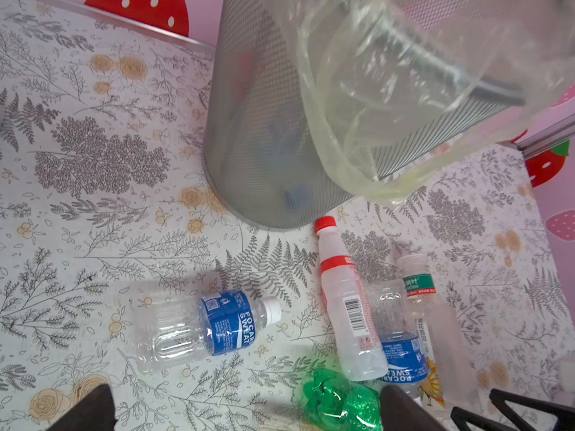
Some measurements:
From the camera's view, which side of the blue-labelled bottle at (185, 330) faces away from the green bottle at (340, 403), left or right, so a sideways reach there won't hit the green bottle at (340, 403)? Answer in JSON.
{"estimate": "left"}

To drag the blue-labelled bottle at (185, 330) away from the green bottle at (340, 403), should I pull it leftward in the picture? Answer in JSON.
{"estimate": "yes"}

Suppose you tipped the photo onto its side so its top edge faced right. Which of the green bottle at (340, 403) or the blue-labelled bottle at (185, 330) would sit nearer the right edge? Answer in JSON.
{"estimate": "the blue-labelled bottle"}

